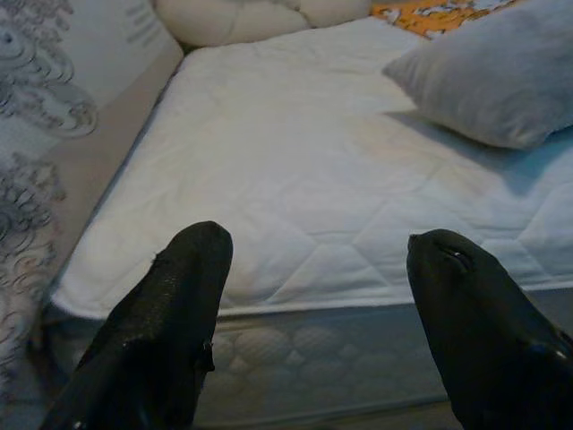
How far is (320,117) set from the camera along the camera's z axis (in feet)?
2.101

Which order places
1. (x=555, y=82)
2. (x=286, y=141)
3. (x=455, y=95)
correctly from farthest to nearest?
(x=286, y=141) > (x=455, y=95) > (x=555, y=82)

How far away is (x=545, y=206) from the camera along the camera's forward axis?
1.278ft

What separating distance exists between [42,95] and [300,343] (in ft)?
1.449

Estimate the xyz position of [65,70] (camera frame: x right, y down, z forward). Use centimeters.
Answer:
(-32.0, -20.8, 51.6)

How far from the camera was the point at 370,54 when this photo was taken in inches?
35.45

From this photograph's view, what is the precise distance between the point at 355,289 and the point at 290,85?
570 mm

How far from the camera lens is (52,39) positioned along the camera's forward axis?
51.6cm

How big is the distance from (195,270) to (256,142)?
540 mm

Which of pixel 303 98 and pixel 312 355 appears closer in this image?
pixel 312 355

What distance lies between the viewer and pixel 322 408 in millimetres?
475

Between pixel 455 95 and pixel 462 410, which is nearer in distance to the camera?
pixel 462 410

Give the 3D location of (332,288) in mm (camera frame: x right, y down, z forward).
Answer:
(45, 77, 378)

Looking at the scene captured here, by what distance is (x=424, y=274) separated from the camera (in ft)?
0.301

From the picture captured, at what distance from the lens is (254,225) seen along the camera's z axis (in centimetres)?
43.3

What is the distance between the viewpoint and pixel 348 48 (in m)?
0.959

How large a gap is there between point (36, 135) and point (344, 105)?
0.481 m

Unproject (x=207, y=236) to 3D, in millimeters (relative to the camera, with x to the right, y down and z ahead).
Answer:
(-20, 5, 90)

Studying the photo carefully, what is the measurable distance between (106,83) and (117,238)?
0.314 m

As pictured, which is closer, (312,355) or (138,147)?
(312,355)

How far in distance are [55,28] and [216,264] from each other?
2.035 ft

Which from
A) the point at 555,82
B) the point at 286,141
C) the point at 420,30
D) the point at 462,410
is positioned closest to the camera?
the point at 462,410

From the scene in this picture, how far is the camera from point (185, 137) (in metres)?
0.661
